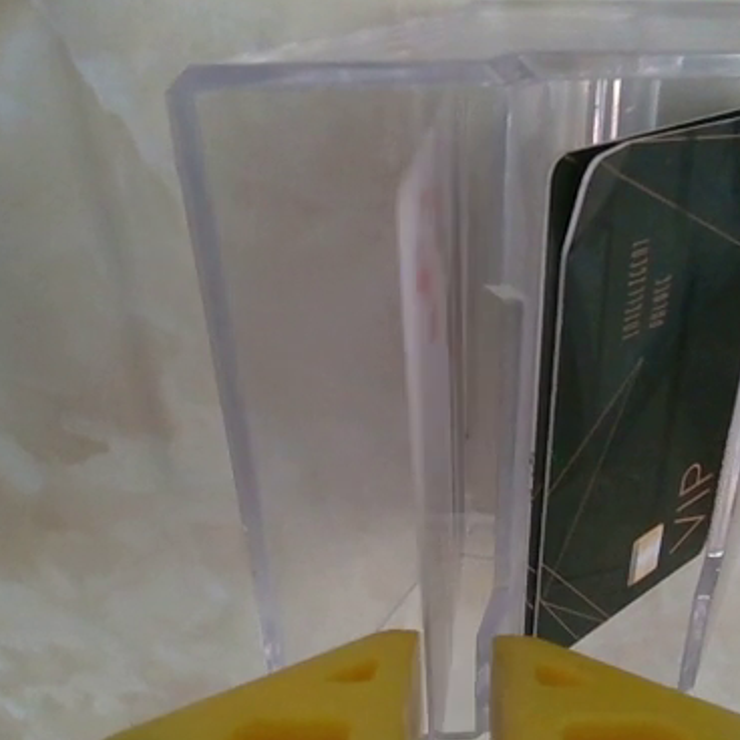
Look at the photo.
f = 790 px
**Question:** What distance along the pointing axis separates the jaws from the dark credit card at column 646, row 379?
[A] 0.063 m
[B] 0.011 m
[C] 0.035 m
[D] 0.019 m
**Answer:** [C] 0.035 m

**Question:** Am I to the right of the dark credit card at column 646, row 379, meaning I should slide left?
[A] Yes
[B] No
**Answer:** [B] No

